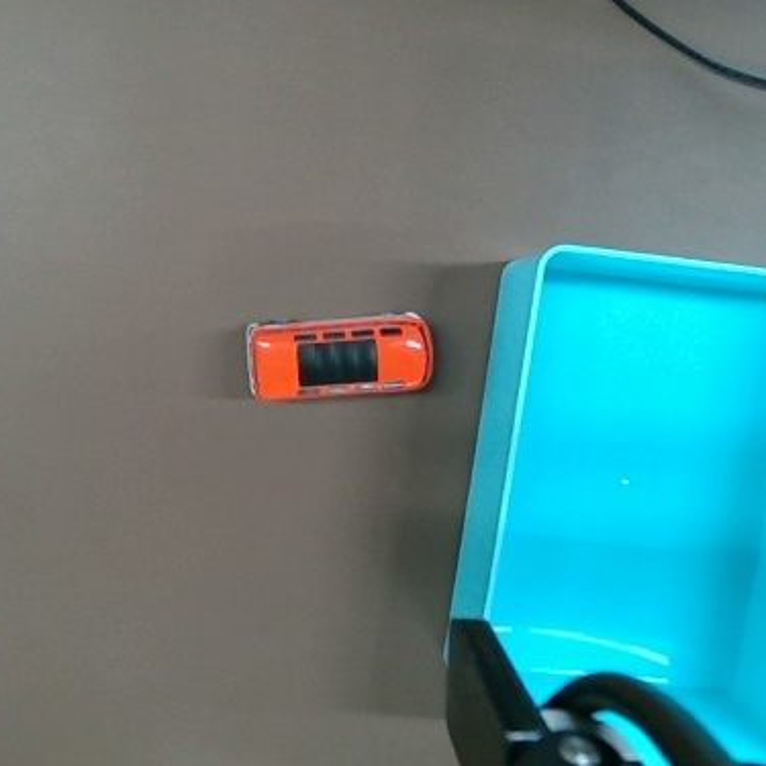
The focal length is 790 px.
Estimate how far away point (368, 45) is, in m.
0.531
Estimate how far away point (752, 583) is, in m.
0.559
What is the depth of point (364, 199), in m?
0.542
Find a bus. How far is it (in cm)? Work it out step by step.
Pixel: (340, 360)
Opposite edges: (247, 363), (431, 350)
Apparent size = √((431 - 247)² + (363 - 350)²) = 184 px
Real size ≈ 11.7 cm
Distance = focal length × real size / apparent size = 790 × 11.7 / 184 = 50.2 cm
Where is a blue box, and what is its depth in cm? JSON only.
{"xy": [679, 466], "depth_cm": 55.8}
